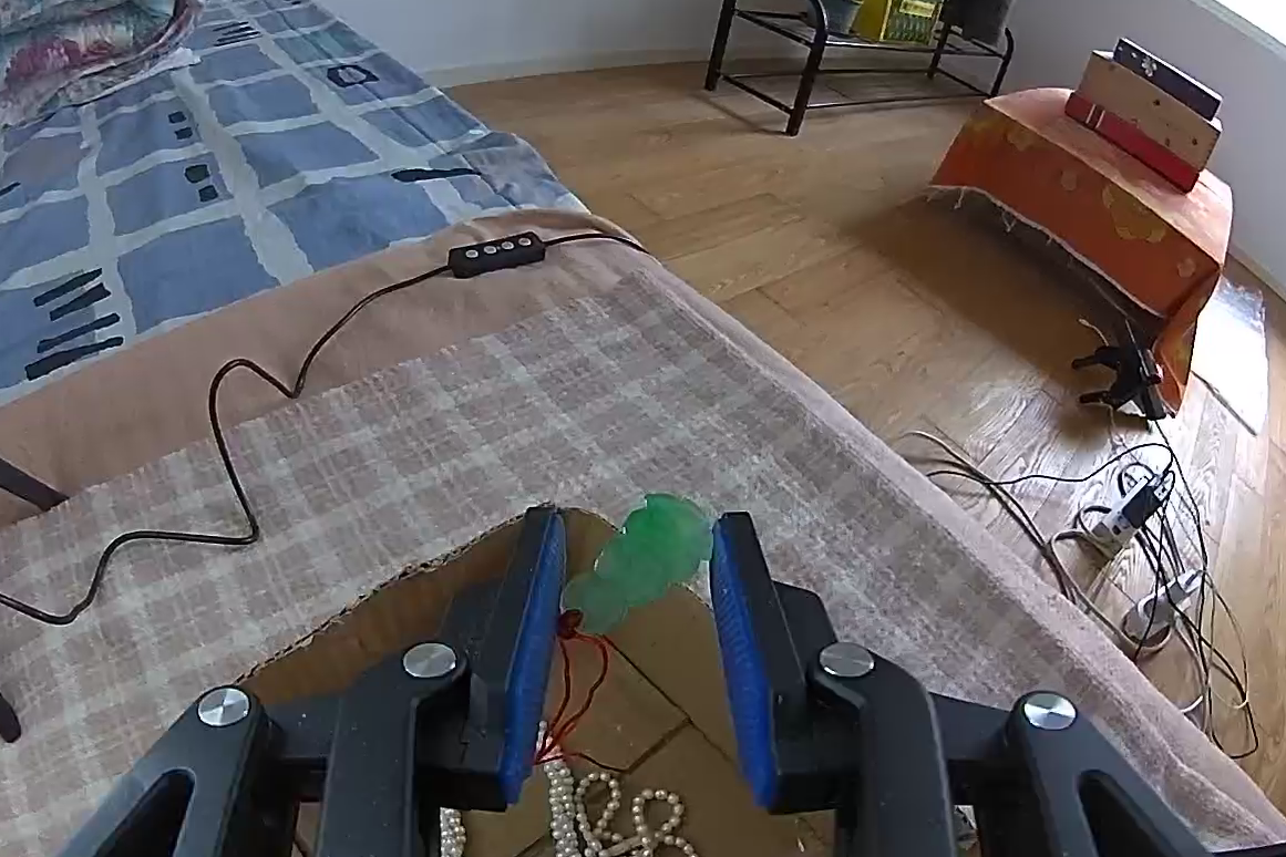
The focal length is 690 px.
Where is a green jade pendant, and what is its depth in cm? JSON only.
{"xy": [647, 557], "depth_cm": 11.8}
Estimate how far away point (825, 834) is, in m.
0.21
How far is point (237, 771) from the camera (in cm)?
5.4
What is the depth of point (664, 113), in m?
1.64
